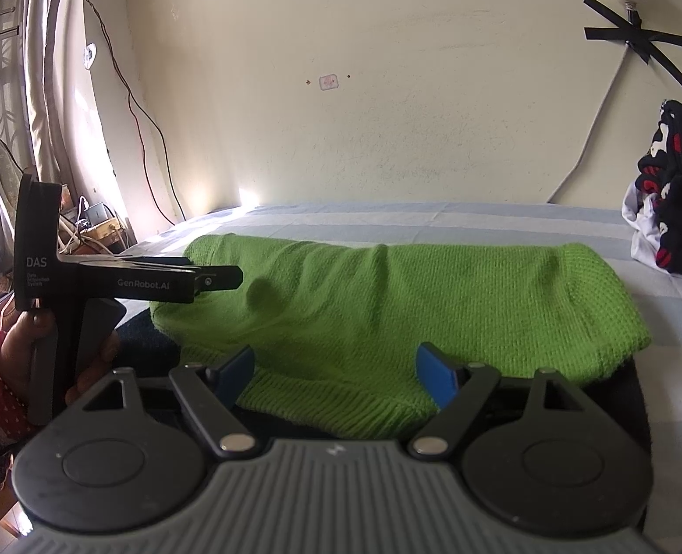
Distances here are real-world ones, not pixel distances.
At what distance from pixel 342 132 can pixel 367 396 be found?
1.595ft

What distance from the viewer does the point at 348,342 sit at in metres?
0.18

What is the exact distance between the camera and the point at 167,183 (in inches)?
31.85

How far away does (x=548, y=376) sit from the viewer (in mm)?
77

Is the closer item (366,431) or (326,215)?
(366,431)

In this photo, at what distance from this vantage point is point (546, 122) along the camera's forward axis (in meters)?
0.35

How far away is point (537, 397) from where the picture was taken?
0.07 m

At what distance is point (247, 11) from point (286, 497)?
70.9 cm

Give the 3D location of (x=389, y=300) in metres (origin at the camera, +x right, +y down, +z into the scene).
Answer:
(0.030, 0.015, 0.199)

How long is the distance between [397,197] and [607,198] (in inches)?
13.90

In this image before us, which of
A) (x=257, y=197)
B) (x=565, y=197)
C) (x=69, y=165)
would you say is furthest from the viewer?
(x=69, y=165)

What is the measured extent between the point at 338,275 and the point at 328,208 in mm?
355

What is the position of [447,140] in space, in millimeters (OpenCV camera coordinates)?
(163, -206, 443)

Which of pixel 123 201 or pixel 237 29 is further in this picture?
pixel 123 201

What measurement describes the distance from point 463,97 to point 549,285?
1.181ft

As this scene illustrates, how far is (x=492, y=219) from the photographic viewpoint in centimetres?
37.0

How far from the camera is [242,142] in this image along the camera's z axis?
2.063 ft

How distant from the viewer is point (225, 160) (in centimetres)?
67.6

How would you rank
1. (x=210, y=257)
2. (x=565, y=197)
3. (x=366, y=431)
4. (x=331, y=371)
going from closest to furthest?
(x=366, y=431)
(x=331, y=371)
(x=210, y=257)
(x=565, y=197)

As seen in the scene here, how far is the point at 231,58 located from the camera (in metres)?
0.53

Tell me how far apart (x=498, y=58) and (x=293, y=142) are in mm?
396

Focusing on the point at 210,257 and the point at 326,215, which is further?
the point at 326,215

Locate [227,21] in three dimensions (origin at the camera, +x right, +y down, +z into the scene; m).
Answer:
(-0.233, -0.526, 0.480)
